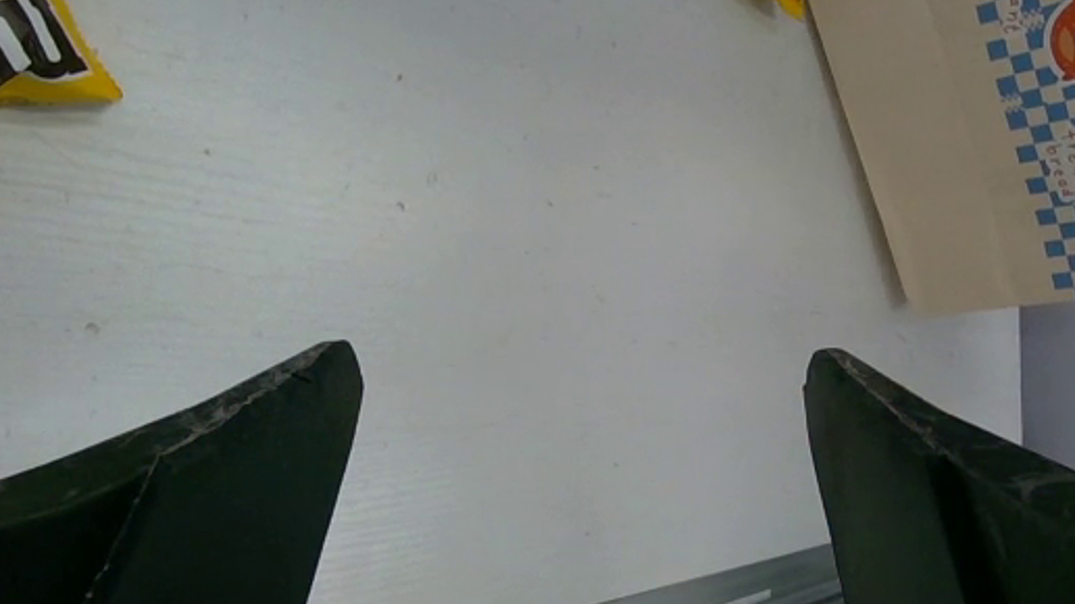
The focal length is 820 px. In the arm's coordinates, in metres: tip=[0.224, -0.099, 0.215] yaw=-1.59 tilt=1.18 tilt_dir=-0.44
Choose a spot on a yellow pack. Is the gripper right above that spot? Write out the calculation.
Yellow pack: at (23, 55)
Where the gripper would land: (206, 366)
Gap right in the image ≈ -0.066 m
Gap up in the image ≈ 0.091 m
Image right, in the arm's axes = (cos(yaw), sin(yaw)) = (cos(-1.59), sin(-1.59)) = (-0.019, -1.000)
Image up, in the arm's axes = (-sin(yaw), cos(yaw)) = (1.000, -0.019)
Move = gap right × image right + gap up × image up = -0.066 × (-0.019, -1.000) + 0.091 × (1.000, -0.019) = (0.092, 0.064) m
New position = tip + move = (0.224, -0.099) + (0.092, 0.064) = (0.316, -0.035) m
Length of the move = √(0.092² + 0.064²) = 0.112 m
Lined up (within 0.02 m)? 0.112 ≥ 0.02, so no
